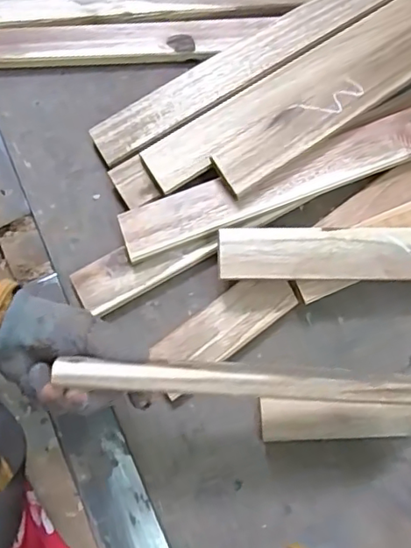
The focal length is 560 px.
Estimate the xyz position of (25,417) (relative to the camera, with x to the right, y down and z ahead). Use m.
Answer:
(-0.166, 0.131, 0.536)

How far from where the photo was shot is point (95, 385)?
1.323ft

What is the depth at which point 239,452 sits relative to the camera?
521 mm

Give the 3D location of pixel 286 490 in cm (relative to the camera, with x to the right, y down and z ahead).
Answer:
(7.1, 18.9, 51.4)

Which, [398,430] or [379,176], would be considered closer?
[398,430]

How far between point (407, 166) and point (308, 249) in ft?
0.509

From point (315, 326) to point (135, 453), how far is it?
205 mm

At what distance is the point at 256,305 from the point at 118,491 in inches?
8.02

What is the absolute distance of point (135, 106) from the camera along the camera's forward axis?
1.923ft

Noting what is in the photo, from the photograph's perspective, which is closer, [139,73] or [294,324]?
[294,324]

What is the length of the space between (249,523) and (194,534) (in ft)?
0.157

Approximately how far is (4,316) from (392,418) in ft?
1.112

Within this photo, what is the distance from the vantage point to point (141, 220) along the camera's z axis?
1.767 ft

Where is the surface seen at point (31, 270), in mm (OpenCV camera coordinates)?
(-178, -6, 573)

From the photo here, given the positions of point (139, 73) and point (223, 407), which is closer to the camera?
point (223, 407)

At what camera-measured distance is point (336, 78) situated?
547 mm

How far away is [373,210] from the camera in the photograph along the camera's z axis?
1.829 feet

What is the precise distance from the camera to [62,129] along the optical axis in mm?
601

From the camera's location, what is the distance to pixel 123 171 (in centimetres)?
56.3

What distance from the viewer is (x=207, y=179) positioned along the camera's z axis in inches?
21.78

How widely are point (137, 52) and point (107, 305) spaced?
29.7cm
